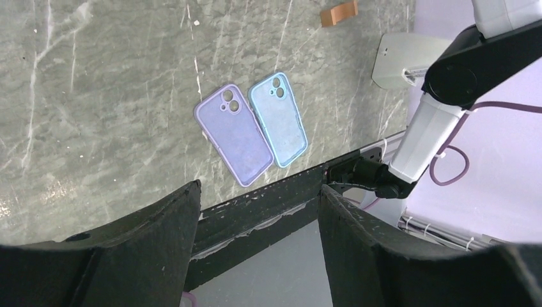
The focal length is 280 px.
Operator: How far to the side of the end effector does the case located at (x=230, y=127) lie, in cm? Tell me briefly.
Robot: About 5.5 centimeters left, I think.
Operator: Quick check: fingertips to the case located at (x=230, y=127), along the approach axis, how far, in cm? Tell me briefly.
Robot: 20.7 centimeters.
